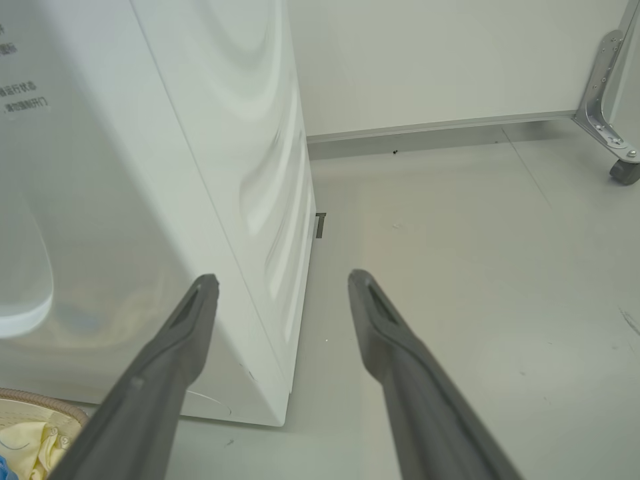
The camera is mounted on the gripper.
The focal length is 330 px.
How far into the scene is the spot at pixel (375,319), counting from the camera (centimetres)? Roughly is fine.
It's roughly 9 cm from the lens.
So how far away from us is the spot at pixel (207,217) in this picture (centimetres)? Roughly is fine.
I'd estimate 21 cm.
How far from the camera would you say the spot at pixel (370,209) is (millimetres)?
Roughly 705 mm.
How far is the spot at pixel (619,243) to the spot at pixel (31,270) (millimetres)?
~789 mm
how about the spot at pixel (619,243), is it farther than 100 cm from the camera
No
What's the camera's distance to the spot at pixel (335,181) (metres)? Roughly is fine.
Roughly 0.79 m.
